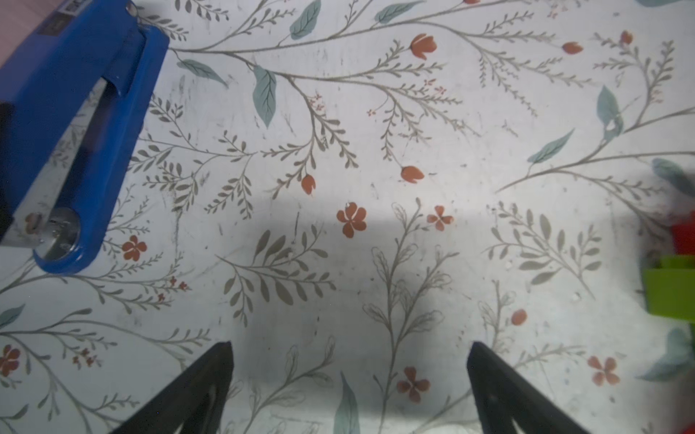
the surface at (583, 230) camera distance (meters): 0.116
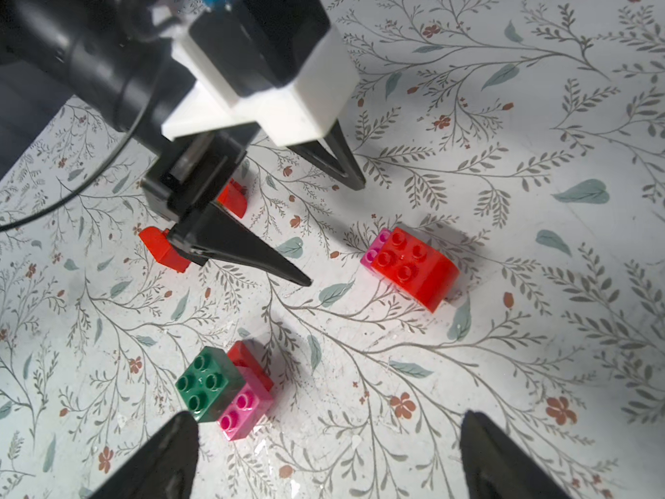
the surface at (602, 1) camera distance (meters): 0.268
